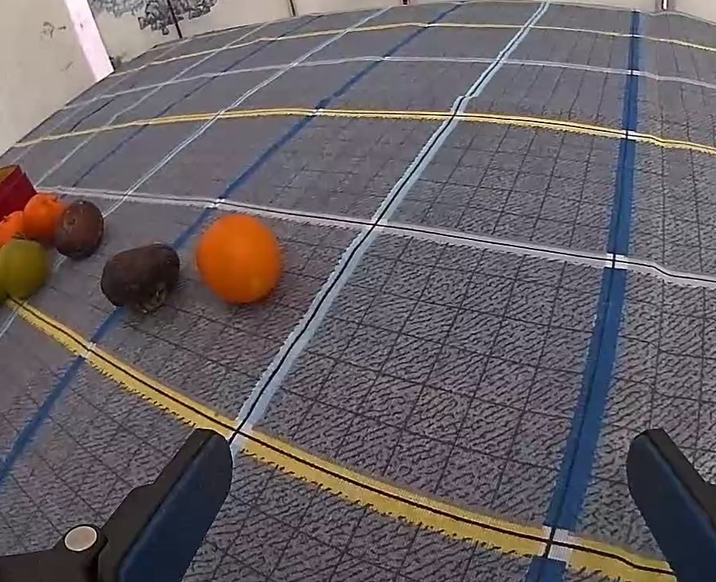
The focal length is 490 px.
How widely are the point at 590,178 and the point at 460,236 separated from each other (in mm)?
74

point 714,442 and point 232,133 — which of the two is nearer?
point 714,442

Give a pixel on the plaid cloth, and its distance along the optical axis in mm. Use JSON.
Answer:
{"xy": [590, 232], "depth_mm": 180}

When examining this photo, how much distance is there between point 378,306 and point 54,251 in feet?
0.825

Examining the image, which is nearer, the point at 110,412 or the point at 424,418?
the point at 424,418

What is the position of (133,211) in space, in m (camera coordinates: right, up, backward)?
(-0.150, 0.052, -0.295)

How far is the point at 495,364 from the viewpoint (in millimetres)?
150

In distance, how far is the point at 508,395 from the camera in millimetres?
141

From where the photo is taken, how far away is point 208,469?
0.097 m

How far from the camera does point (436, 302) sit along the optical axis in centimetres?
17.5

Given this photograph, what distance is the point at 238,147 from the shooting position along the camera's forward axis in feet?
1.047

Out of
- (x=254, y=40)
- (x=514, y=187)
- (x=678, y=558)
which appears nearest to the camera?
(x=678, y=558)

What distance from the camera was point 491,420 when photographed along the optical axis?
0.447ft

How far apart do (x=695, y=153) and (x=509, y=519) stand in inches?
8.36

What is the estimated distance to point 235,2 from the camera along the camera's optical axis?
4.062ft

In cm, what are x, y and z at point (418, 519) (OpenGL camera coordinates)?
(1.5, -6.2, -12.1)

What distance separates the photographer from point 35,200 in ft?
0.938

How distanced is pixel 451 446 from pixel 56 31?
214.6 cm
